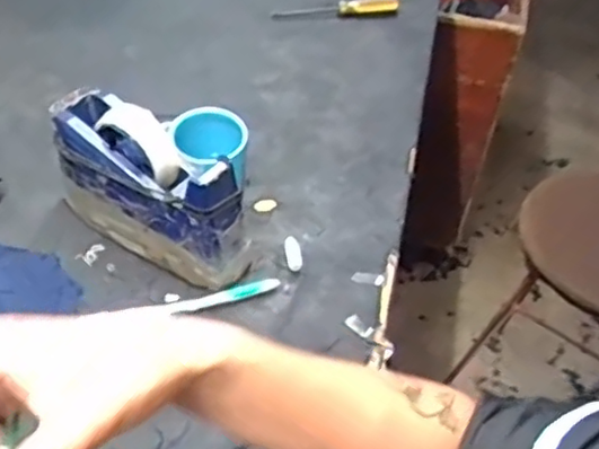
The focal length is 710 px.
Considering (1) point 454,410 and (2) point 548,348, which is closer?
(1) point 454,410

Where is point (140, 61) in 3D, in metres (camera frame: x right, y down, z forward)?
(-0.209, -0.214, 0.931)

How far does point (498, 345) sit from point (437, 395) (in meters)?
1.296

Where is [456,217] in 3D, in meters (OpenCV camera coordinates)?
(0.378, -0.018, 1.722)

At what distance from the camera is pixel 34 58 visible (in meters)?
0.911

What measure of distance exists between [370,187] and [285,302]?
17.8cm

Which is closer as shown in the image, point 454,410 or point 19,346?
point 19,346

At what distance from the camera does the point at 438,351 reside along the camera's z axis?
1671mm

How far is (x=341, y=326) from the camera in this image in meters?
0.638

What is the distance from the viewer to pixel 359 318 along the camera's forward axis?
64.0cm

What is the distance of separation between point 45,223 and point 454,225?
121.6 centimetres

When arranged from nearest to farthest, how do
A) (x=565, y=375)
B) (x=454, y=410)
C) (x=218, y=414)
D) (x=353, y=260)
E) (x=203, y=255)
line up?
1. (x=218, y=414)
2. (x=454, y=410)
3. (x=203, y=255)
4. (x=353, y=260)
5. (x=565, y=375)

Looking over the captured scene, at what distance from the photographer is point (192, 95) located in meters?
0.846

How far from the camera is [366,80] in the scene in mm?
895

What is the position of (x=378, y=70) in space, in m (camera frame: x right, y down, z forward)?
(0.100, -0.196, 0.905)

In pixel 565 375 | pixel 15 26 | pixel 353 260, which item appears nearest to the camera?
pixel 353 260

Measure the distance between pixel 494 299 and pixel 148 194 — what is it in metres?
1.260

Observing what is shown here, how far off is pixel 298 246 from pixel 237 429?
0.344m

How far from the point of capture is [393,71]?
0.913 metres

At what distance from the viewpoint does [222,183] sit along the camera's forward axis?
0.600 m

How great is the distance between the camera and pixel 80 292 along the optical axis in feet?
2.104

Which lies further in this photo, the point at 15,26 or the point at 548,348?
the point at 548,348

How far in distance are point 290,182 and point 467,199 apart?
101.2 centimetres
